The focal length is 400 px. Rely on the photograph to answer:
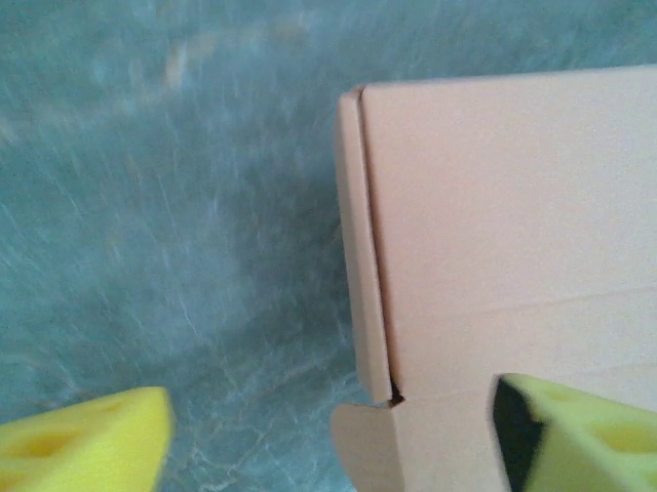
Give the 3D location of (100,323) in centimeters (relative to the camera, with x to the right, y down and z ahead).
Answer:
(-8.6, 2.9, 15.4)

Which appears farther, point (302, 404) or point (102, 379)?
point (302, 404)

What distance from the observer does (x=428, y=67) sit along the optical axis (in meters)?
0.25

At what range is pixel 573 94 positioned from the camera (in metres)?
0.14

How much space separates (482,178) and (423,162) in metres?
0.02

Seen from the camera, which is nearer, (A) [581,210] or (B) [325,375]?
(A) [581,210]

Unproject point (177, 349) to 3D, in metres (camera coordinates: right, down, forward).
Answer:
(-0.060, 0.042, 0.165)

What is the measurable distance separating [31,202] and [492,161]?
166 millimetres

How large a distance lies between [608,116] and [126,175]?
0.601 ft

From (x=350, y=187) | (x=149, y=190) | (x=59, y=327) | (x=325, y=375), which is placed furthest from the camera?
(x=325, y=375)

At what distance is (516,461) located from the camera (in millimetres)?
78

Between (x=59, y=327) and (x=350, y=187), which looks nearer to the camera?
(x=350, y=187)

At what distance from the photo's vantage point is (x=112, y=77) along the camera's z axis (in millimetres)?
168

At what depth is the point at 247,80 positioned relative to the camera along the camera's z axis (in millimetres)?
195

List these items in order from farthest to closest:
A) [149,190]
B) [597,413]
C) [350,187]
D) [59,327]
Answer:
[149,190] > [59,327] > [350,187] > [597,413]

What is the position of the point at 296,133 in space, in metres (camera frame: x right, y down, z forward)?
(-0.014, -0.057, 0.203)

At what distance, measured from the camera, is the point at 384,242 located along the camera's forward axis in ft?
0.41

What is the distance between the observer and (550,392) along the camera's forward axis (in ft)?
0.25

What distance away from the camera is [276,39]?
20.5 cm

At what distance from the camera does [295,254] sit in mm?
194

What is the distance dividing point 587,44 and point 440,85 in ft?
0.99

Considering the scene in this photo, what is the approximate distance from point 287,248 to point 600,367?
0.13 meters
